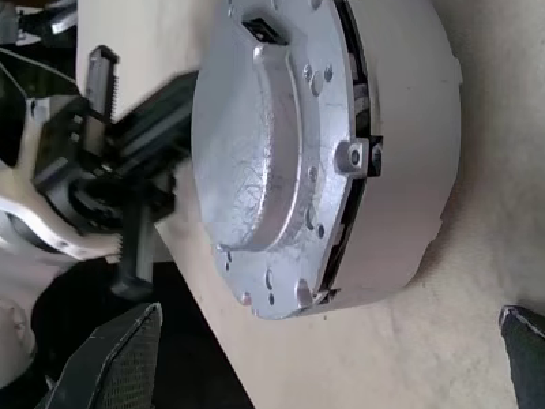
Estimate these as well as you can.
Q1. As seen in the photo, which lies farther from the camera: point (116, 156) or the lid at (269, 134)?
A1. point (116, 156)

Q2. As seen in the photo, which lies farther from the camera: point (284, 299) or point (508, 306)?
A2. point (284, 299)

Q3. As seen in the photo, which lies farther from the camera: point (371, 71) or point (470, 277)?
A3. point (470, 277)

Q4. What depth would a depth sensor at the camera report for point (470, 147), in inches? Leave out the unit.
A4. 4.4

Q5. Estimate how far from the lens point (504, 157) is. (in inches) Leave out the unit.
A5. 4.2

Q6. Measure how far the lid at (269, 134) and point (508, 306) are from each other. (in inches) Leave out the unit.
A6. 2.2

